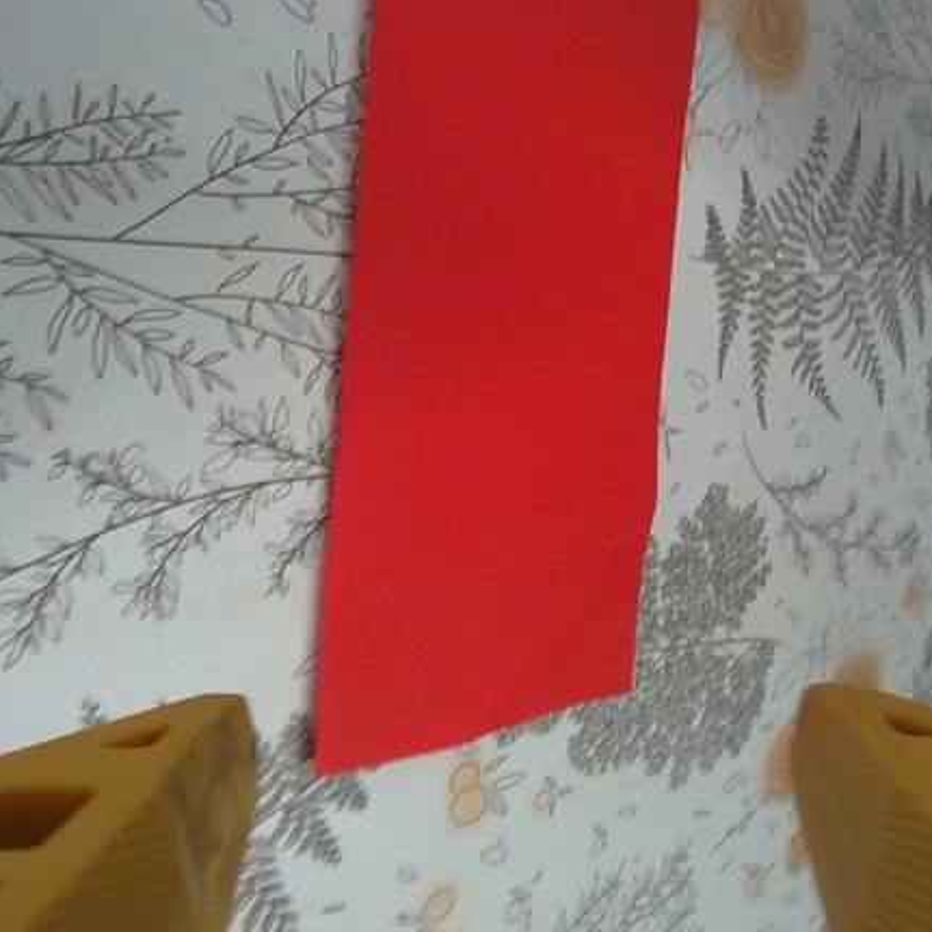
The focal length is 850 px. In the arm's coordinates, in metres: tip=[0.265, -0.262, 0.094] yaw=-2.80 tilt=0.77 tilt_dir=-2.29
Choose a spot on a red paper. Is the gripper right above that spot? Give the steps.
Red paper: at (537, 18)
Going straight down, the gripper lands at: (229, 570)
Error right in the picture ≈ 0.075 m
Error up in the picture ≈ 0.116 m
Picture right, in the arm's axes = (cos(yaw), sin(yaw)) = (cos(-2.80), sin(-2.80)) = (-0.942, -0.335)
Picture up, in the arm's axes = (-sin(yaw), cos(yaw)) = (0.335, -0.942)
Move = error right * picture right + error up * picture up = 0.075 * (-0.942, -0.335) + 0.116 * (0.335, -0.942) = (-0.032, -0.134) m
Target = tip + move = (0.265, -0.262) + (-0.032, -0.134) = (0.233, -0.396) m
Distance to move = sqrt((-0.032)^2 + (-0.134)^2) = 0.138 m
Lined up (within 0.02 m)? 0.138 >= 0.02, so no
